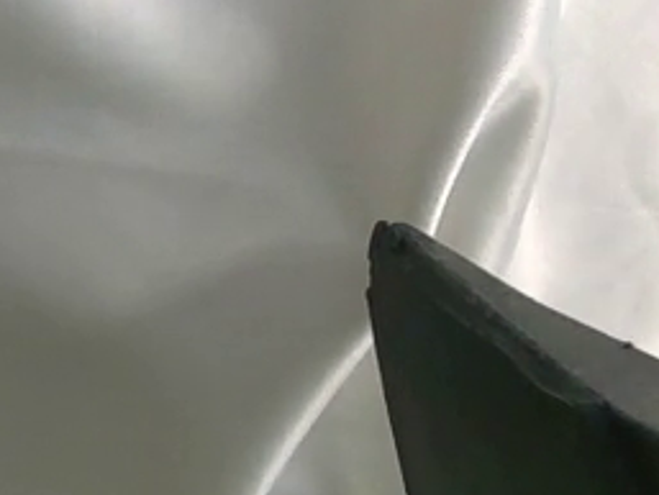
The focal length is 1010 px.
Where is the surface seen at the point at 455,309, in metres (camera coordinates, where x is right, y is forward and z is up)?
(0.013, 0.118, -0.007)

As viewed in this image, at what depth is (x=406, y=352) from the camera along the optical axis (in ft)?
0.453

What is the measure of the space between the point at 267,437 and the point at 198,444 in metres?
0.013

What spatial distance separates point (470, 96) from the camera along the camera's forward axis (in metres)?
0.192

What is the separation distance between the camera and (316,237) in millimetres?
190

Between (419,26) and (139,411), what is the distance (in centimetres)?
8.9

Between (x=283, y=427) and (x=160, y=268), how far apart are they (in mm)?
37

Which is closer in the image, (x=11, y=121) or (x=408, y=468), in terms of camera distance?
(x=408, y=468)

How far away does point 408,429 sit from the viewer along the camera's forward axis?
5.41 inches

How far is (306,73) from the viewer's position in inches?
7.41

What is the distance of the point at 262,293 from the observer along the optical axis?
0.188 metres

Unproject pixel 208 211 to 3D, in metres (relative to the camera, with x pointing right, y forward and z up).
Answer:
(-0.022, 0.184, 0.006)

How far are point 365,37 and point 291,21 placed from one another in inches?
0.58

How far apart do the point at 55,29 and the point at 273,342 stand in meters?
0.069

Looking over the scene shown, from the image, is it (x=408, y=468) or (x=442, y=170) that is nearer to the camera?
(x=408, y=468)

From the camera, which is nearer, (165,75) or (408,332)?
(408,332)

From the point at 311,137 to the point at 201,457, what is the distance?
6.4cm

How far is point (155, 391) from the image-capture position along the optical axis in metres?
0.189

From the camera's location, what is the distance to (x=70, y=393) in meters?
0.189

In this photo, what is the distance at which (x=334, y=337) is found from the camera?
189 mm

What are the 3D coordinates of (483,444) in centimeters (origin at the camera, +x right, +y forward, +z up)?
(1.5, 11.0, -2.0)
